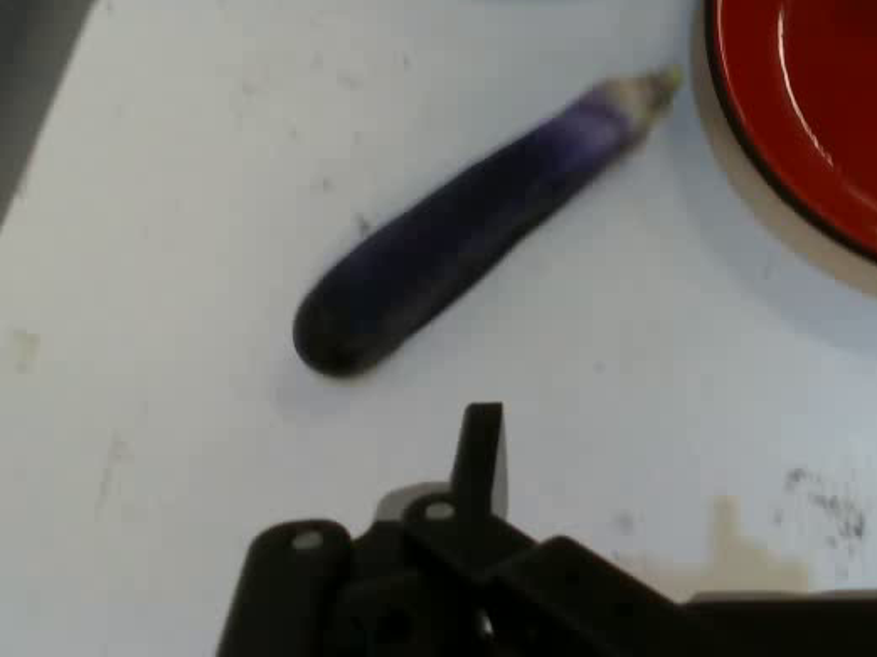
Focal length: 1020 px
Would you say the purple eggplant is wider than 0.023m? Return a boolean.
True

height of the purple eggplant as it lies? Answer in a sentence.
The purple eggplant stands 0.039m high.

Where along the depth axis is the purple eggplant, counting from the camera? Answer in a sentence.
Looking through the camera, the purple eggplant is about 0.429m away.

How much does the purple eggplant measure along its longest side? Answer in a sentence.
Lengthwise, the purple eggplant comes in at around 0.195m.

